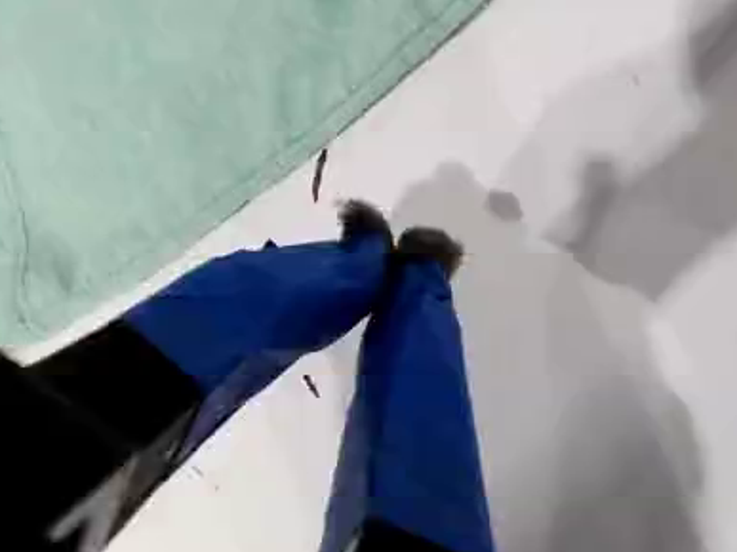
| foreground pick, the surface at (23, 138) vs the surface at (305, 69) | surface at (305, 69) |
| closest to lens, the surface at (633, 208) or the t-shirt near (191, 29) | surface at (633, 208) |
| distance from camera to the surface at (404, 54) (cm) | 18.1 |
